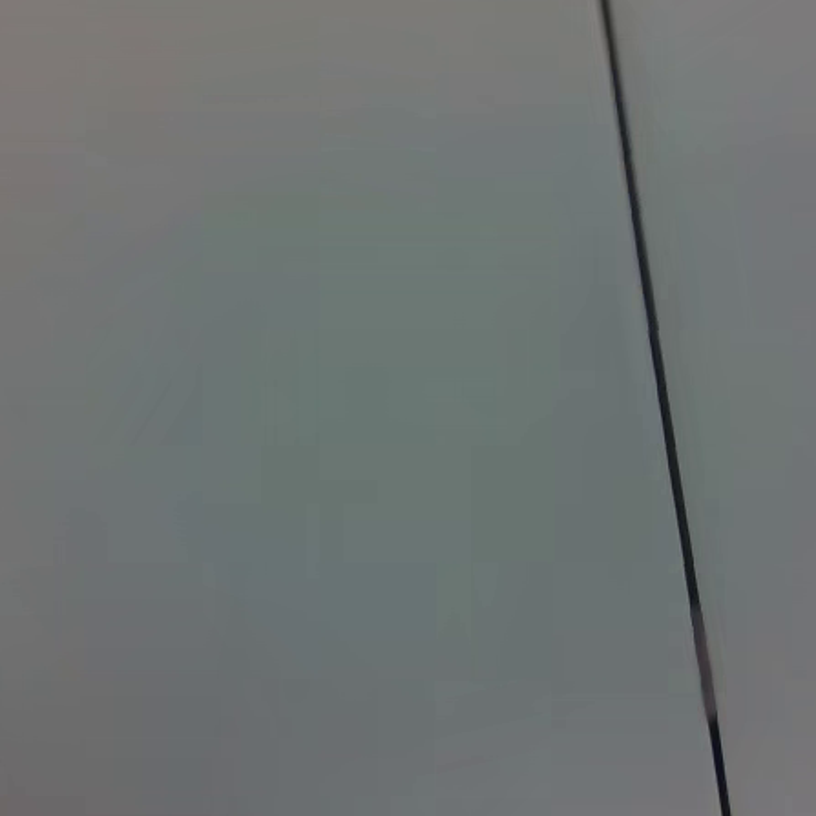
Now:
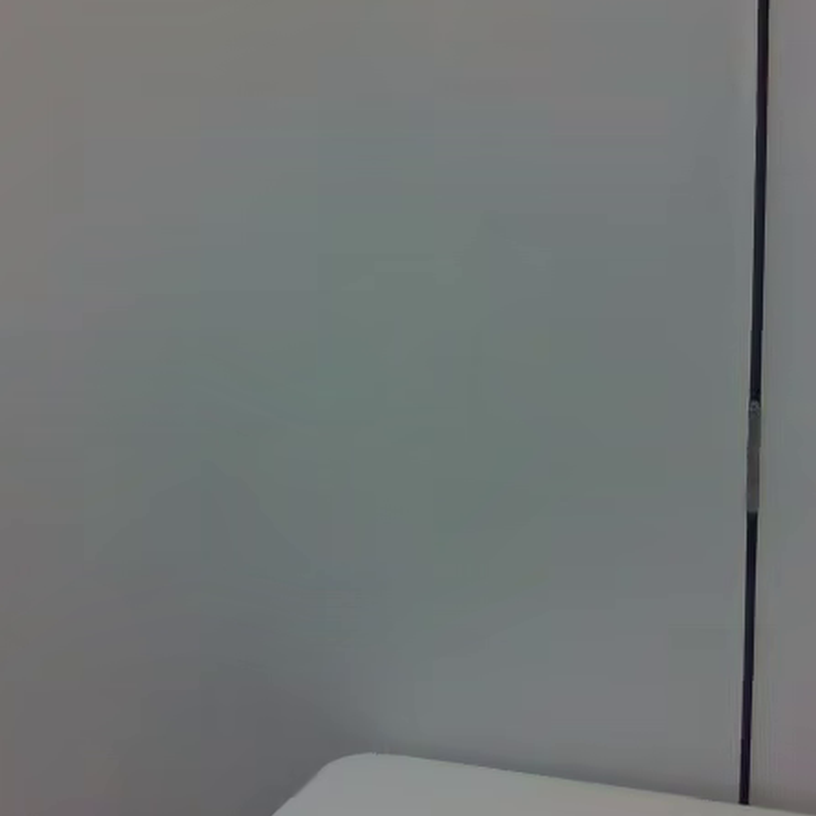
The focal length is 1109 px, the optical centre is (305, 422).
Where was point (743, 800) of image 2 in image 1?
out of view
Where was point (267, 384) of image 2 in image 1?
[236, 648]
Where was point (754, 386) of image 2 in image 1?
[694, 609]
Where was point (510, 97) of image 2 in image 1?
[425, 363]
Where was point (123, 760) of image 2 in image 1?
out of view
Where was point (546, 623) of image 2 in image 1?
out of view
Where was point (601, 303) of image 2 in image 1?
[538, 543]
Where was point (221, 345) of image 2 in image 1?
[189, 615]
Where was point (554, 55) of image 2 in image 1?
[459, 323]
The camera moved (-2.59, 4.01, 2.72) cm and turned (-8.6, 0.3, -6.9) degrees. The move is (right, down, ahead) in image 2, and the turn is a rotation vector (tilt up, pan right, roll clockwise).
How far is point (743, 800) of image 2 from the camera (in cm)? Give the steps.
In image 1: out of view, so can't triangulate
Estimated depth ~ 45.8 cm
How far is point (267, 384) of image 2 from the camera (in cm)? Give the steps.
In image 1: (236, 648)
Lens distortion: small
With the camera's turn undone = (236, 648) rotated by (8.6, -0.3, 6.9) degrees = (215, 469)
Disparity in y = 469 - 384 = 85 px
Pixels from centre = 469 - 422 = 47 px
Depth = (focal length * move down - pixels from centre * move ahead) / disparity = (1109 * 4.01 - 47 * 2.72) / 85 = (4447.09 - 127.84) / 85 = 4319.25 / 85 = 50.8 cm
